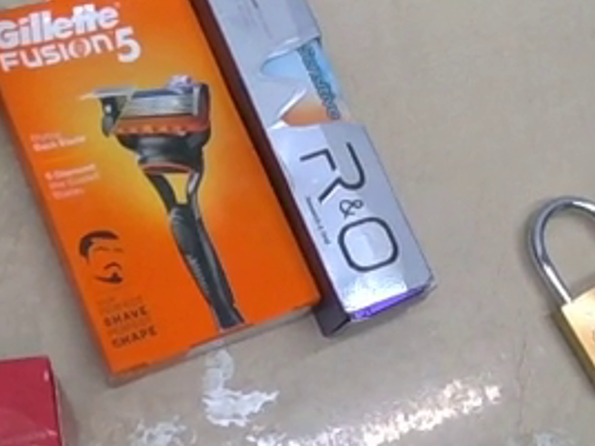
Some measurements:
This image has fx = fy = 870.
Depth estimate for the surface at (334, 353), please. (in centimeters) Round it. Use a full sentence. In camera coordinates, the surface at (334, 353) has a depth of 41 cm.
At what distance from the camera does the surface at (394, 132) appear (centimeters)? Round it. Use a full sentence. Seen from the camera, the surface at (394, 132) lies at a depth of 46 cm.
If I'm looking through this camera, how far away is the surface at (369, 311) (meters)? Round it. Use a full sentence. From the lens, the surface at (369, 311) is about 0.38 m away.
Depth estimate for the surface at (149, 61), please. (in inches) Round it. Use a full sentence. The surface at (149, 61) lies at roughly 16 in from the camera.
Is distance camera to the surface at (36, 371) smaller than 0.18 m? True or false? False
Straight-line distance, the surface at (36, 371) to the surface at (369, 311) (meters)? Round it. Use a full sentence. The distance of the surface at (36, 371) from the surface at (369, 311) is about 0.14 m.
